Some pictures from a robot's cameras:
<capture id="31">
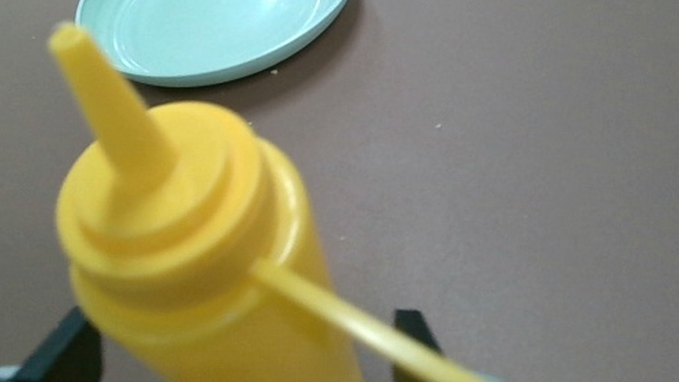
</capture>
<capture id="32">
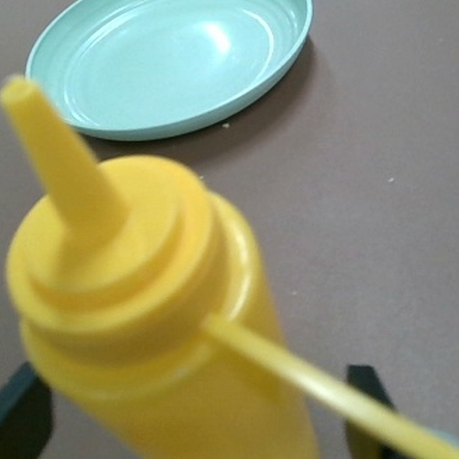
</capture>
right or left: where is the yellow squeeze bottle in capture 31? left
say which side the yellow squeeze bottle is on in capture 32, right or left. left
